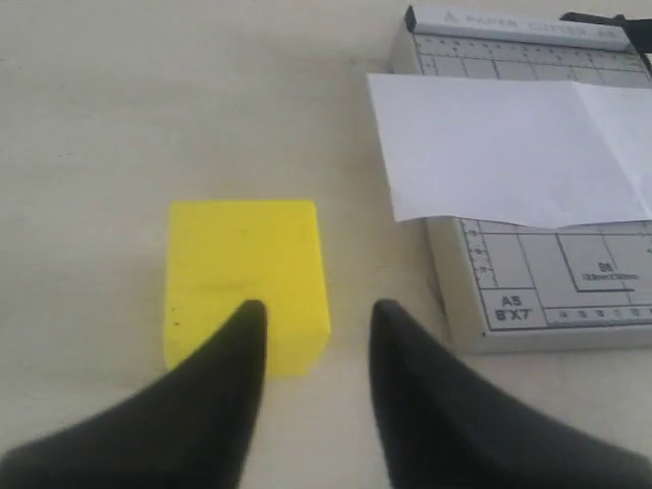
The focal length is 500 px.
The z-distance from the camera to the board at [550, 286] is 24.5 centimeters.
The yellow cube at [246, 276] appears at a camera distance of 19.8 centimeters.
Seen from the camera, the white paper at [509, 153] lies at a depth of 28.9 centimeters.
